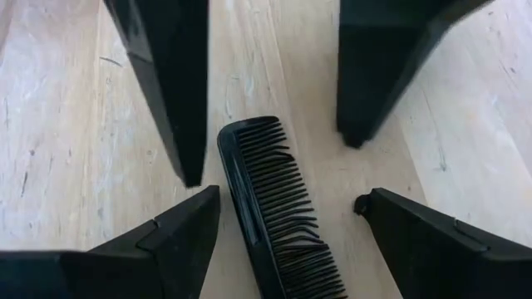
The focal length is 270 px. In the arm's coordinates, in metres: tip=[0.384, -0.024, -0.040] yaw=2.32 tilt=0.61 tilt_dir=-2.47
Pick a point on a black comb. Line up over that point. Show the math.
Black comb: at (274, 207)
Spot straight below the gripper: (293, 196)
Error right in the image ≈ -0.008 m
Error up in the image ≈ -0.004 m
Image right, in the arm's axes = (cos(yaw), sin(yaw)) = (cos(2.32), sin(2.32)) = (-0.681, 0.732)
Image up, in the arm's axes = (-sin(yaw), cos(yaw)) = (-0.732, -0.681)
Move = error right * image right + error up * image up = -0.008 * (-0.681, 0.732) + (-0.004) * (-0.732, -0.681) = (0.008, -0.003) m
Goal = tip + move = (0.384, -0.024) + (0.008, -0.003) = (0.392, -0.027) m
Distance to move = sqrt(0.008^2 + (-0.003)^2) = 0.009 m
Lined up before moving (within 0.02 m)? 0.009 < 0.02, so yes
